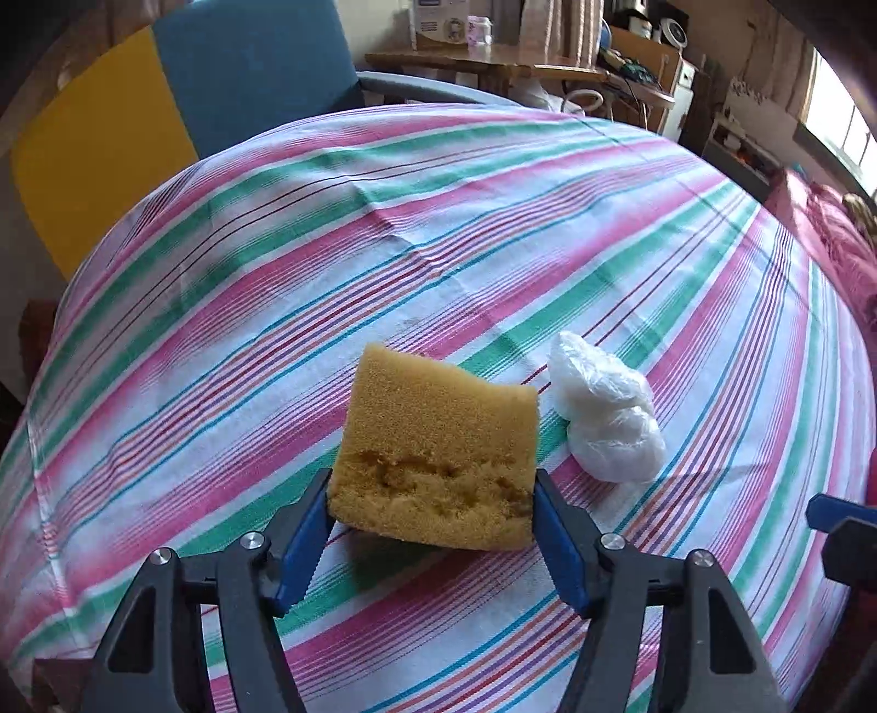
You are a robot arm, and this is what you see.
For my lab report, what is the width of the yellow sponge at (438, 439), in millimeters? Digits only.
65
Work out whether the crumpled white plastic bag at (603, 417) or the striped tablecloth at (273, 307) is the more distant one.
striped tablecloth
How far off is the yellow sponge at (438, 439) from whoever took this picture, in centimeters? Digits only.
10.7
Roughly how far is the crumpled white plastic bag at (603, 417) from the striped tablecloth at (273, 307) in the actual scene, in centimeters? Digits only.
16.8
